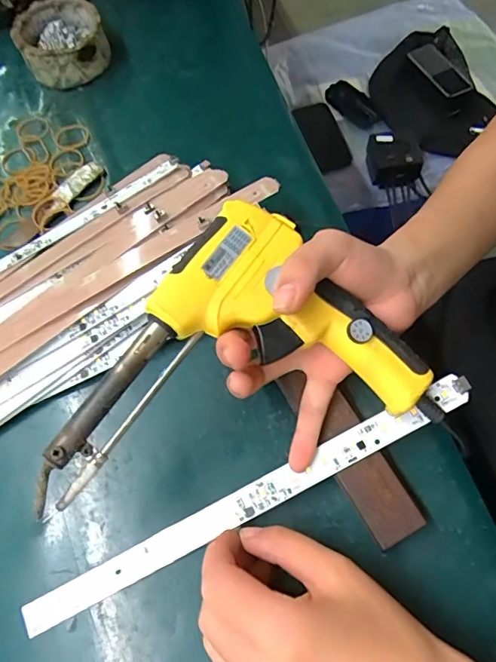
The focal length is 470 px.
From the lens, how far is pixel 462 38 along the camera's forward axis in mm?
929

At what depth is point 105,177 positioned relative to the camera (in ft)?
1.323

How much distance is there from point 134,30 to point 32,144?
18.7 centimetres

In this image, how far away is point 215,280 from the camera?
24.6 centimetres

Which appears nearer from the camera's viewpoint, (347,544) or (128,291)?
(347,544)

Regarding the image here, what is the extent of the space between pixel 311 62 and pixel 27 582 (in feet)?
3.305

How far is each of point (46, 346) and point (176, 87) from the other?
28.2cm

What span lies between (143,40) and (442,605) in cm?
56.0

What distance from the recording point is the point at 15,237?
384 mm

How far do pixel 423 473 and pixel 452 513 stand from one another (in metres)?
0.026

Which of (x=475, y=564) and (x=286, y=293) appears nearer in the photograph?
(x=286, y=293)

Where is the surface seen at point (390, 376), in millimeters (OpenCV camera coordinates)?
(77, 25, 253)

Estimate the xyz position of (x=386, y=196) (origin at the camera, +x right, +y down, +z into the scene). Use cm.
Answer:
(23.9, -23.3, 81.0)

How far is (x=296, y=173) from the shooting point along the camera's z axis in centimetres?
38.1

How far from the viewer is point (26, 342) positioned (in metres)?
0.316

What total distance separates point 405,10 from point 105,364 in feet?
3.538

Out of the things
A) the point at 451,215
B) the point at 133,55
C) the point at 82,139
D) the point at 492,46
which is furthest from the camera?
the point at 492,46

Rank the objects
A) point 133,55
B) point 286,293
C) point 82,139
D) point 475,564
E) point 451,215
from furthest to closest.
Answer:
point 133,55 > point 82,139 > point 451,215 > point 475,564 > point 286,293

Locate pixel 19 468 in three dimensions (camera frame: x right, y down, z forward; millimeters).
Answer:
(-150, 90, 307)

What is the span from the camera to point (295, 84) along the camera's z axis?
3.066ft

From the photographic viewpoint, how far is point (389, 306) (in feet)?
0.919

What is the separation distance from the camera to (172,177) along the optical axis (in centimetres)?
37.2

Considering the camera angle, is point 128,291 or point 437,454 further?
point 128,291
